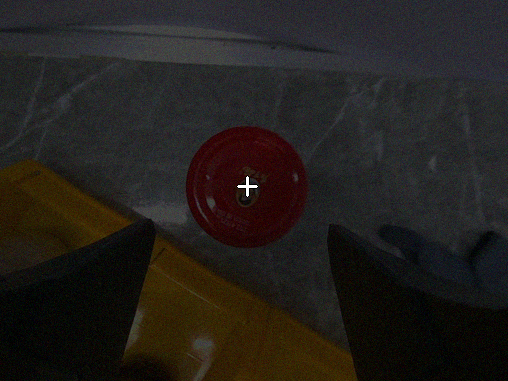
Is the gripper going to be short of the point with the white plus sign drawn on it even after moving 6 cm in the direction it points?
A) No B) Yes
A

